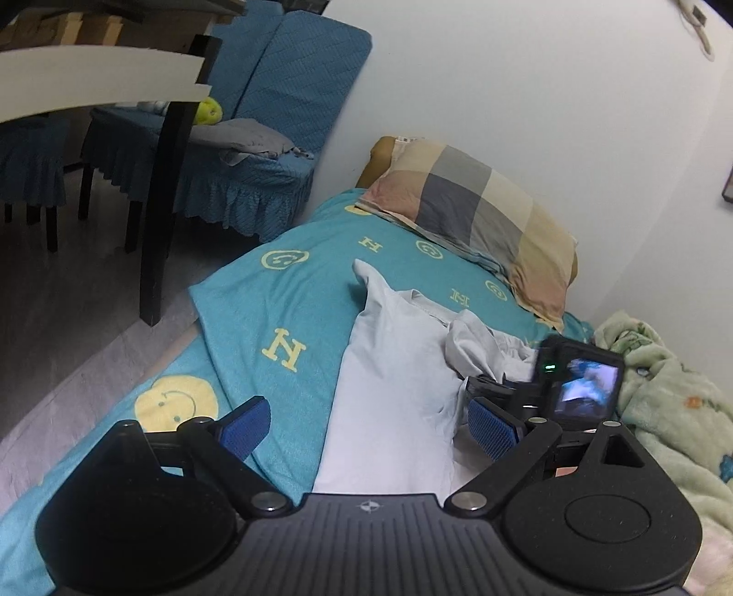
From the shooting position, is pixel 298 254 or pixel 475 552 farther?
pixel 298 254

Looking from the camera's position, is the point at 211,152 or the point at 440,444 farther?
the point at 211,152

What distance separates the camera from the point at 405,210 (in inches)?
34.00

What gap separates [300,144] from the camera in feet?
3.49

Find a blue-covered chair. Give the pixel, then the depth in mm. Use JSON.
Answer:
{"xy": [263, 187], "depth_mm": 824}

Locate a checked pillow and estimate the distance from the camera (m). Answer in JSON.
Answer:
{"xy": [477, 216], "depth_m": 0.909}

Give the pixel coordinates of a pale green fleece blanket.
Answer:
(669, 404)

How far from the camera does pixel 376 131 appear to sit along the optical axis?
1.07m

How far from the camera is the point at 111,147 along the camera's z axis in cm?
69.8

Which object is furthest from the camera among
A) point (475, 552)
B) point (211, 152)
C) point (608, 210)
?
point (608, 210)

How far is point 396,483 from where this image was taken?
26.1cm

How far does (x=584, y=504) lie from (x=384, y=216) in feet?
2.75

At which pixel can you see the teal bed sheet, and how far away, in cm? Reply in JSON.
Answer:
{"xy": [284, 312], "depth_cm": 39.6}

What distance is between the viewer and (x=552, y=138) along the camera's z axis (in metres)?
0.96

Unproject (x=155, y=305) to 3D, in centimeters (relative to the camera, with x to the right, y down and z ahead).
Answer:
(-53.5, -4.1, 73.5)

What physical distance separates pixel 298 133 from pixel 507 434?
1.21 meters

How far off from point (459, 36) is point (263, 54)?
678 millimetres

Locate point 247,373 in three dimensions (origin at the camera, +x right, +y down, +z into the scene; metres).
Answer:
(-0.114, 0.047, 0.299)

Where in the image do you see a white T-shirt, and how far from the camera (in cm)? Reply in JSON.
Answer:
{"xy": [394, 390], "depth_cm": 36.2}

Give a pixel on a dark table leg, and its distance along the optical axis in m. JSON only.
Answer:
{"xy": [161, 220], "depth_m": 0.606}

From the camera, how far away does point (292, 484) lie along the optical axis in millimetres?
235

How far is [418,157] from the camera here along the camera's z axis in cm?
92.8

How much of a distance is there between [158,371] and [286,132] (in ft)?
3.43
